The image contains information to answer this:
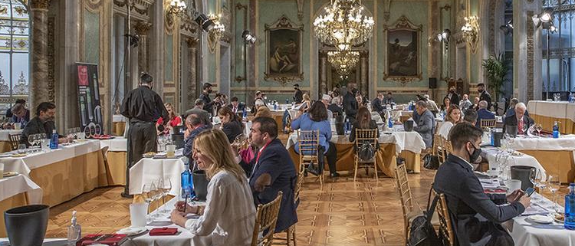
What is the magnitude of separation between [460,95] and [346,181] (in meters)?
11.7

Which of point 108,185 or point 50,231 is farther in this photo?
point 108,185

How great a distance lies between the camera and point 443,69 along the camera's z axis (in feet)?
73.8

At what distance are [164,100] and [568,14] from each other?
16269 millimetres

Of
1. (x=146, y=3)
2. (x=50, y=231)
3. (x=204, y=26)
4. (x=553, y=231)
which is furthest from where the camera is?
(x=204, y=26)

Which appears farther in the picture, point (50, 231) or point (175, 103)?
point (175, 103)

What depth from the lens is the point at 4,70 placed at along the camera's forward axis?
17.7 metres

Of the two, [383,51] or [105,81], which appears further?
[383,51]

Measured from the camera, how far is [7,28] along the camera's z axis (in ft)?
57.5

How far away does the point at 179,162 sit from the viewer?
272 inches

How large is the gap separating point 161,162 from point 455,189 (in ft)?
14.8

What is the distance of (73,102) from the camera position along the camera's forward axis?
34.1ft

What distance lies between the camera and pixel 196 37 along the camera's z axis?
58.9 feet

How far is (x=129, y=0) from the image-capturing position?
1222 cm

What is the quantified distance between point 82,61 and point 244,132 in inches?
129

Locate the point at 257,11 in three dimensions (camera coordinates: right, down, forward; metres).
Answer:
(-1.24, -4.88, 23.42)

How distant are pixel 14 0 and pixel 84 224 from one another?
13.3m

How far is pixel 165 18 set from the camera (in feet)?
48.3

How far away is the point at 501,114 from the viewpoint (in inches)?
619

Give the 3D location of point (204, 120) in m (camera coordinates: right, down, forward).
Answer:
(-1.01, -0.04, 6.83)

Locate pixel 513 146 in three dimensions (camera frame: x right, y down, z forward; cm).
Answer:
(316, 34, 719)

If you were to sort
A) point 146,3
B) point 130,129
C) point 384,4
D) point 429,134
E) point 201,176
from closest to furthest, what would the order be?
point 201,176
point 130,129
point 429,134
point 146,3
point 384,4

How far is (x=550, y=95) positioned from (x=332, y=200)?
16400mm
